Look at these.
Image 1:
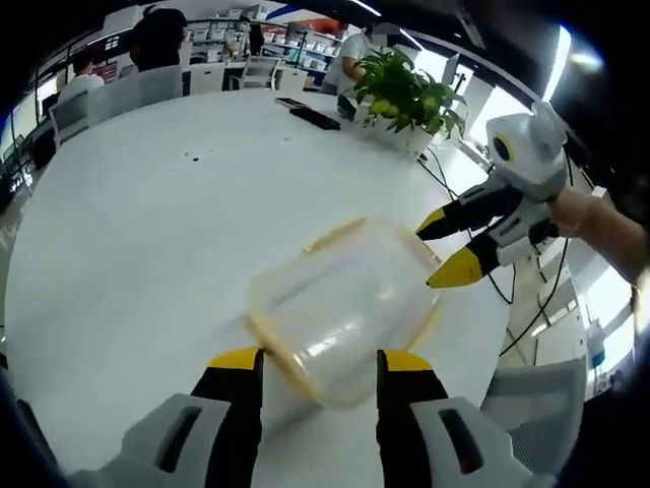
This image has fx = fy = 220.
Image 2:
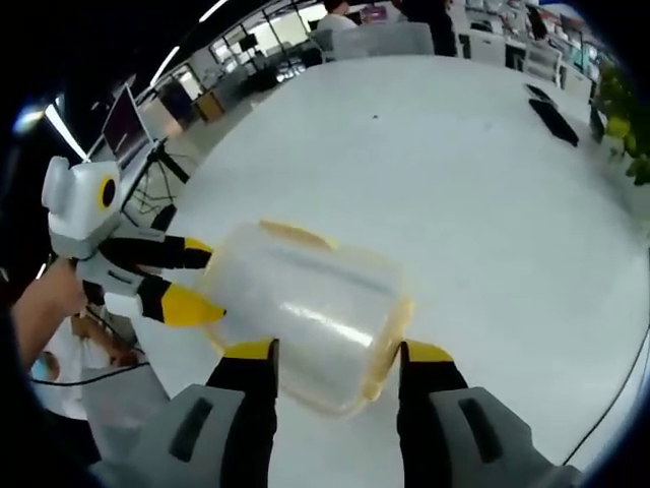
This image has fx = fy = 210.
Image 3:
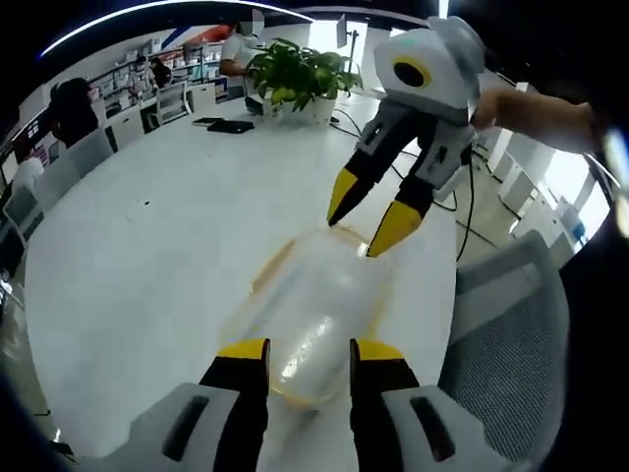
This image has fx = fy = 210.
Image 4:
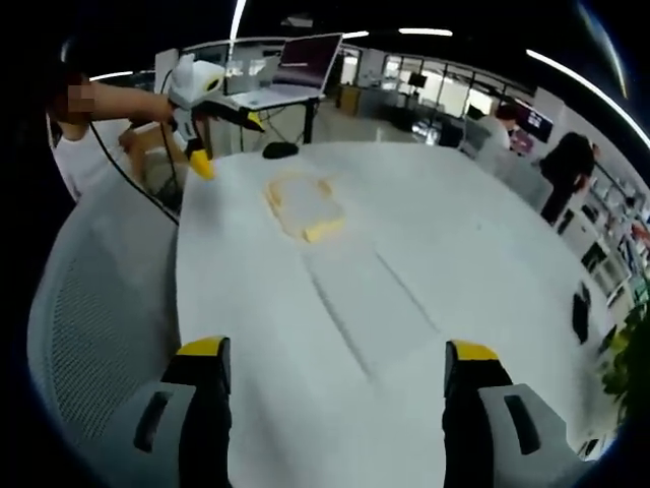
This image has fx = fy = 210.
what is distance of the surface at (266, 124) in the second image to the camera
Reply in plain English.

In camera coordinates, the surface at (266, 124) in the second image has a depth of 47.8 cm.

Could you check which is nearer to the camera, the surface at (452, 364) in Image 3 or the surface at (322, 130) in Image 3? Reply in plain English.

Comparing the surface at (452, 364) in Image 3 with the surface at (322, 130) in Image 3, the nearer to the camera is the surface at (452, 364) in Image 3.

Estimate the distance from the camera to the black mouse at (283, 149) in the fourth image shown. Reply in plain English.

From the lens, the black mouse at (283, 149) in the fourth image shown is about 52.3 cm away.

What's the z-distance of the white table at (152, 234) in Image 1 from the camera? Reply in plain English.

The white table at (152, 234) in Image 1 appears at a camera distance of 20.1 cm.

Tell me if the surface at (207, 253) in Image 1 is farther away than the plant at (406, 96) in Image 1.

No

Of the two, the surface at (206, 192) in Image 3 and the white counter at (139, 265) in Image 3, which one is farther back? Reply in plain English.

Looking at the surface at (206, 192) in Image 3 and the white counter at (139, 265) in Image 3, the one further back is the surface at (206, 192) in Image 3.

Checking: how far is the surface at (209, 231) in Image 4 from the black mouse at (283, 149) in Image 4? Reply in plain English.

A string stretched from the surface at (209, 231) in Image 4 to the black mouse at (283, 149) in Image 4 would measure 32.3 cm.

